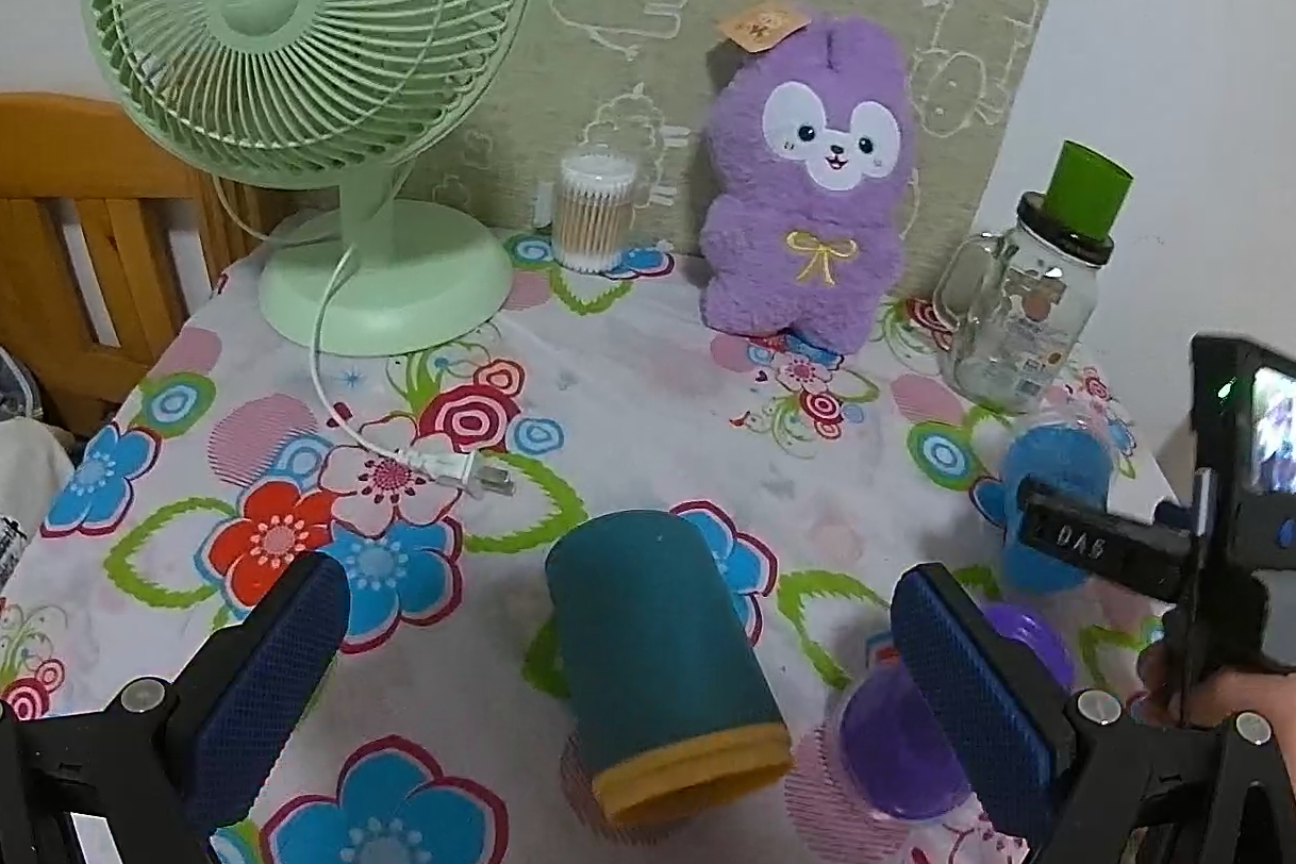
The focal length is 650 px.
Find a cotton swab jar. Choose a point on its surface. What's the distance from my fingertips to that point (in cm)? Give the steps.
Where the fingertips would meet: at (612, 538), depth ≈ 13.1 cm
Cotton swab jar: at (595, 182), depth ≈ 42.2 cm
Ahead = object depth − fingertip depth = 42.2 − 13.1 = 29.1 cm
Right of the fingertips ≈ -1.2 cm
Down from the fingertips ≈ -15.8 cm
Straight-line distance = √(ahead² + right² + down²) = √(29.1² + (-1.2)² + (-15.8)²) = 33.1 cm
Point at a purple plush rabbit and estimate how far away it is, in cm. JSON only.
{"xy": [813, 144], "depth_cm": 36.5}
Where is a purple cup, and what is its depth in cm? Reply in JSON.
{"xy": [890, 748], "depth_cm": 18.9}
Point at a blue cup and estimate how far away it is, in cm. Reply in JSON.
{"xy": [1056, 451], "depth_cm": 28.6}
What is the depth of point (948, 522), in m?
0.317
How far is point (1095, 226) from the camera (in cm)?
31.5
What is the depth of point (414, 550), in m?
0.268
